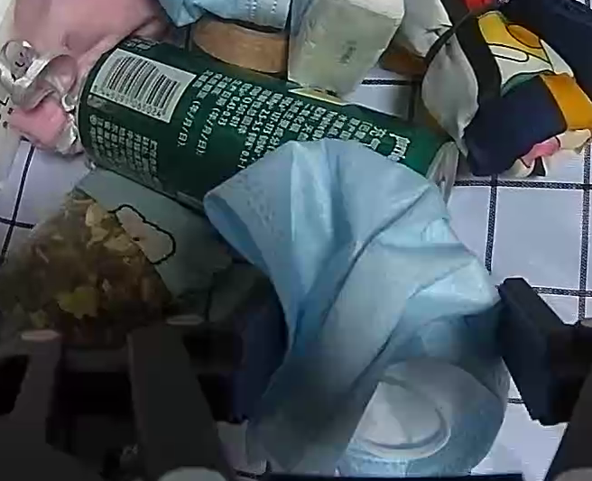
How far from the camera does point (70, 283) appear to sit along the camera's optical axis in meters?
0.23

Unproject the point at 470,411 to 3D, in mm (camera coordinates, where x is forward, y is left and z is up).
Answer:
(127, -33, -35)

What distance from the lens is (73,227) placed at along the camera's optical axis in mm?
238

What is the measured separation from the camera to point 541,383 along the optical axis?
0.325ft

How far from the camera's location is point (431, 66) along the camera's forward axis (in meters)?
0.21

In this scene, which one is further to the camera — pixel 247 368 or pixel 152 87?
pixel 152 87

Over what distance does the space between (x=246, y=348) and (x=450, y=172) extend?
13.1cm

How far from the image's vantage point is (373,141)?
0.20 metres

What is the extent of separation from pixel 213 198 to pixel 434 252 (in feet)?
0.15

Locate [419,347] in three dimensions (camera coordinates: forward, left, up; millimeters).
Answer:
(122, -22, -20)

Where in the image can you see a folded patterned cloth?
(513, 65)

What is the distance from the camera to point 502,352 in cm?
12.2

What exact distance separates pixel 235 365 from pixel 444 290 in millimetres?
42

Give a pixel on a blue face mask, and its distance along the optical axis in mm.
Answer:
[368, 291], 122 mm

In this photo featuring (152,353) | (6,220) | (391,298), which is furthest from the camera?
(6,220)

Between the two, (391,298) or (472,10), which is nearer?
(391,298)

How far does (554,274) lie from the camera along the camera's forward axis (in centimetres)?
21.9

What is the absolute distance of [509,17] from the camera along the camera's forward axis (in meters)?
0.20

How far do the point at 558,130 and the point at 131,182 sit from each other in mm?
154
